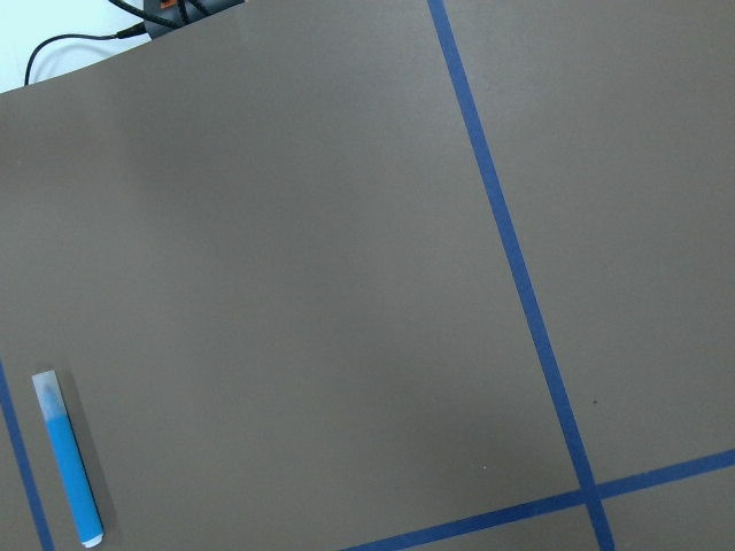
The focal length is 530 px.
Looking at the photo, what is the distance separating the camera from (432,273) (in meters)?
0.369

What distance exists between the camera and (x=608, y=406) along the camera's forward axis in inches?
13.81

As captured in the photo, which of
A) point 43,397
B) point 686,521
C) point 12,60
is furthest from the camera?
point 12,60

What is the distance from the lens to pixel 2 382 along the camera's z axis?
41.1 centimetres

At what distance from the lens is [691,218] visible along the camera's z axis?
0.346m

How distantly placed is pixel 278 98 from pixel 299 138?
3.4cm

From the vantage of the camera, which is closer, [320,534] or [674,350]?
[674,350]

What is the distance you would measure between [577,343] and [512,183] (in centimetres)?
11.7

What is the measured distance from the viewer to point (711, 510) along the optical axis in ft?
1.118

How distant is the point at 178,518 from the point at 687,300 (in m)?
0.387

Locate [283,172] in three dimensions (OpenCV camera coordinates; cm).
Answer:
(-6.1, -7.3, 38.5)

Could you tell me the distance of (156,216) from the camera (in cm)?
39.7

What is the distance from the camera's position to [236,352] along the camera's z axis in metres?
0.387

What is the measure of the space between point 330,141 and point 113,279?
19.4 cm

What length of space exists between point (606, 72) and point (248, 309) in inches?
11.69

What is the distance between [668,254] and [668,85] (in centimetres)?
11.2

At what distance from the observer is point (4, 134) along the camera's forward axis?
1.359ft

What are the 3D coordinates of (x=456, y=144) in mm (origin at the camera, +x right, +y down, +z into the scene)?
(62, -90, 368)

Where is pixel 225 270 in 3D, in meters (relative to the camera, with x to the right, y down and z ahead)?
(-0.104, -0.002, 0.389)

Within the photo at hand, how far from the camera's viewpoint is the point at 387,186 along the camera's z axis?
0.374 metres

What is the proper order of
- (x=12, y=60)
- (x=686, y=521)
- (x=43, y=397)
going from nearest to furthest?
1. (x=686, y=521)
2. (x=43, y=397)
3. (x=12, y=60)

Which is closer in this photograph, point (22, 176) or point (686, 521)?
point (686, 521)
